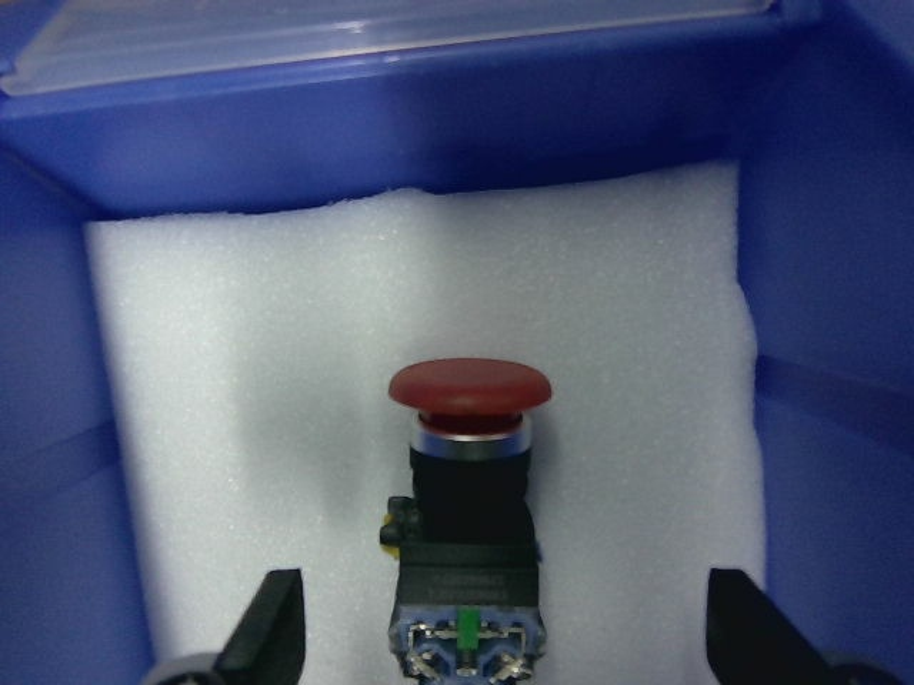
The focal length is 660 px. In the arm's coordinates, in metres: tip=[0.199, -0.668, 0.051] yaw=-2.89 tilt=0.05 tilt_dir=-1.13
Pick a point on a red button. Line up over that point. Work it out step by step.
Red button: pixel (470, 487)
Going straight down, the gripper lands at: (512, 582)
Offset right in the image ≈ -0.010 m
Offset up in the image ≈ 0.025 m
Image right, in the arm's axes = (cos(yaw), sin(yaw)) = (cos(-2.89), sin(-2.89)) = (-0.969, -0.249)
Image up, in the arm's axes = (-sin(yaw), cos(yaw)) = (0.249, -0.969)
Move = offset right × image right + offset up × image up = -0.010 × (-0.969, -0.249) + 0.025 × (0.249, -0.969) = (0.016, -0.022) m
New position = tip + move = (0.199, -0.668) + (0.016, -0.022) = (0.215, -0.690) m
Distance to move = √(0.016² + (-0.022)²) = 0.027 m
Lined up to begin with (within 0.02 m)? 0.027 ≥ 0.02, so no
